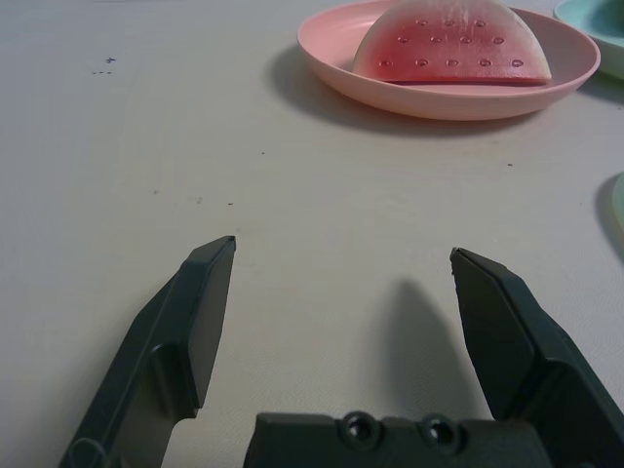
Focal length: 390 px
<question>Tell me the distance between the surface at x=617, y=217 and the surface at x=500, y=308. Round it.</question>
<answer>11 cm</answer>
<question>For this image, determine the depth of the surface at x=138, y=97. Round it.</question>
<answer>26 cm</answer>
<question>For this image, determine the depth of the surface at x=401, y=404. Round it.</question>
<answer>11 cm</answer>
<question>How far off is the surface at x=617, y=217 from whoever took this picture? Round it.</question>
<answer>16 cm</answer>
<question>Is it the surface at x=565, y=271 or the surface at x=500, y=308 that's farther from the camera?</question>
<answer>the surface at x=565, y=271</answer>
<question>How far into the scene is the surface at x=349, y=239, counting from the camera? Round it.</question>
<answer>16 cm</answer>
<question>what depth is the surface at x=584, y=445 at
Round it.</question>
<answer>7 cm</answer>
